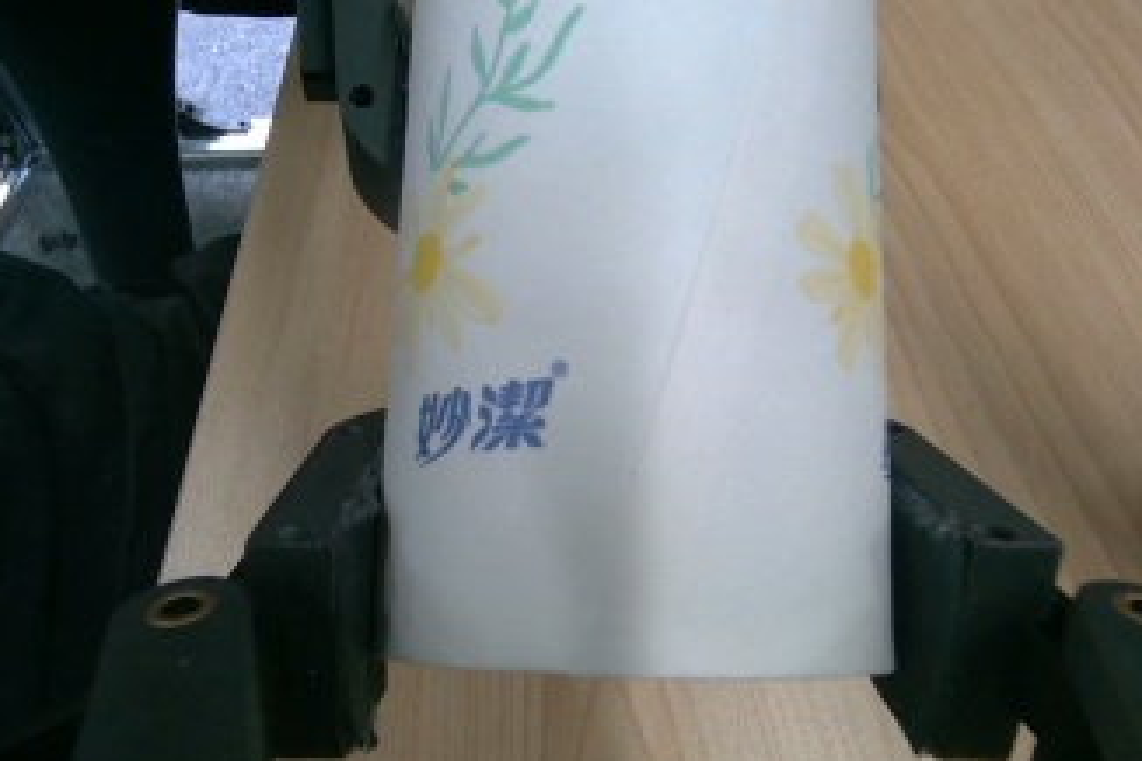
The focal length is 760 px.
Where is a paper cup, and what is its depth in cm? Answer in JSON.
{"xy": [640, 479], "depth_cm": 6.6}
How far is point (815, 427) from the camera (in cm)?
7.0
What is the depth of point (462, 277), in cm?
7.2
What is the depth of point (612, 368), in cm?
6.7
